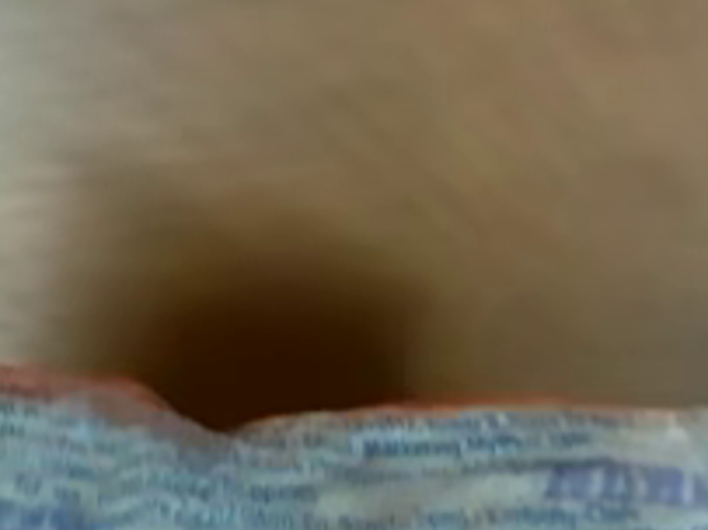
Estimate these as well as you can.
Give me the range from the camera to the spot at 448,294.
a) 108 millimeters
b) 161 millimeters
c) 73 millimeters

a

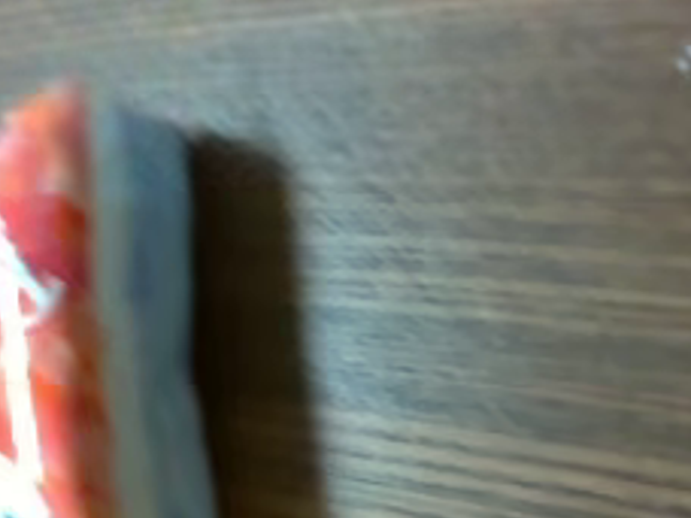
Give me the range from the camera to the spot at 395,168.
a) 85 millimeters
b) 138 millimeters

b

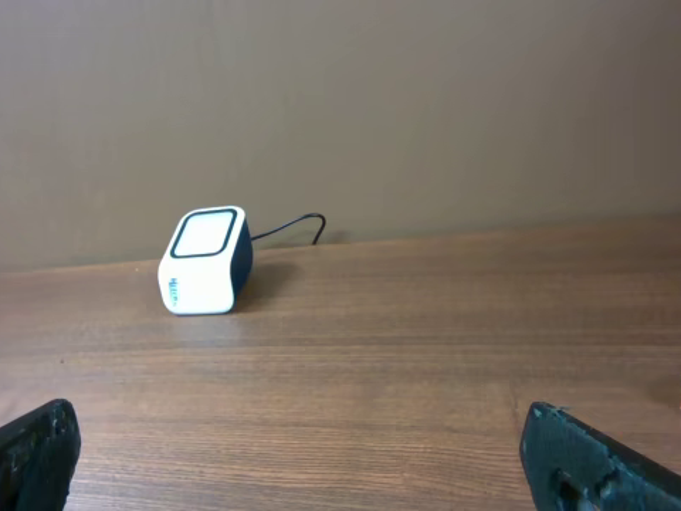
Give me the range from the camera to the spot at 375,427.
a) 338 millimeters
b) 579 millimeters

a

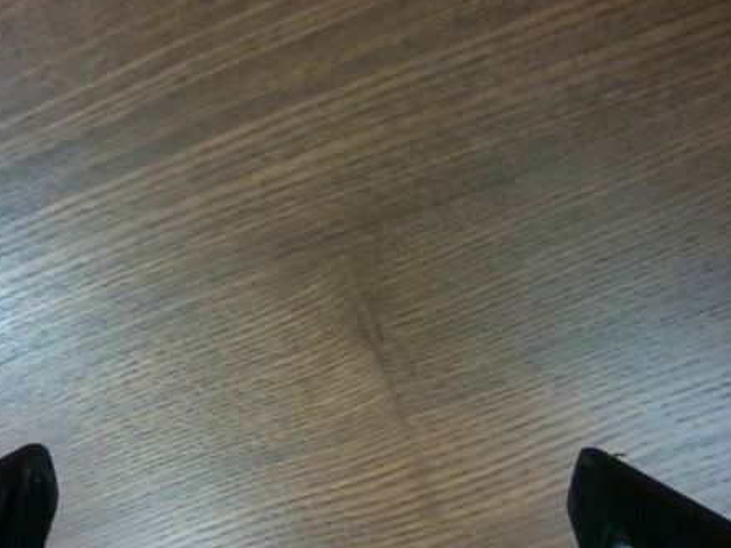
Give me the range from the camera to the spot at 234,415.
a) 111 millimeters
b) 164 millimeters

b

